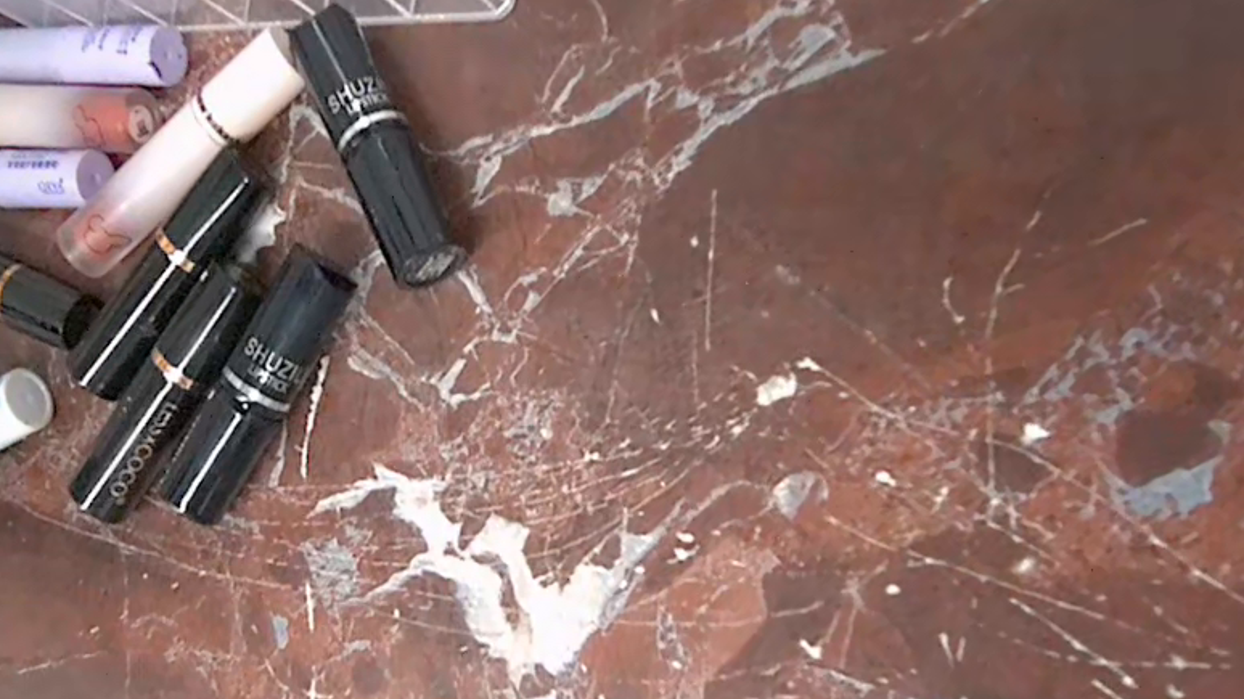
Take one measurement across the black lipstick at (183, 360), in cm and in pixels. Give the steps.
Real span: about 7.9 cm
Edge pixels: (85, 511), (238, 277)
Apparent span = sqrt((238 - 85)^2 + (511 - 277)^2) = 280 px
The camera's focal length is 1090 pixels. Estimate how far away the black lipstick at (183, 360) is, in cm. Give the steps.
Depth = focal length * real span / apparent span = 1090 * 7.9 / 280 = 30.8 cm
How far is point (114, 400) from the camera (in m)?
0.329
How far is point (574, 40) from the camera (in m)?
0.279
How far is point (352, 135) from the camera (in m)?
0.285
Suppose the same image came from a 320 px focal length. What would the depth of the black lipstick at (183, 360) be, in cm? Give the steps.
Depth = focal length * real span / apparent span = 320 * 7.9 / 280 = 9.0 cm
